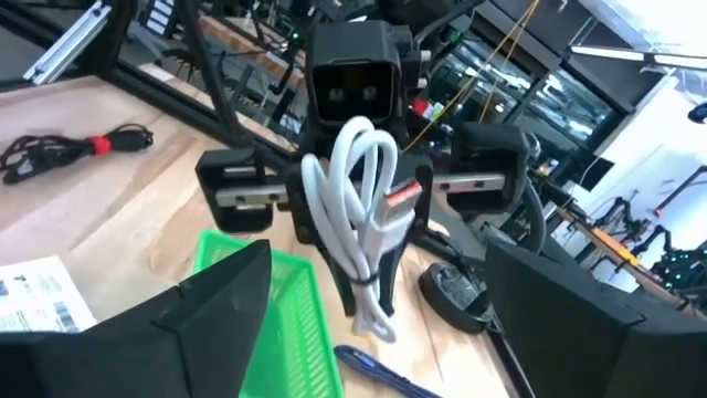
the green bin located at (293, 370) horizontal side vs hand	left
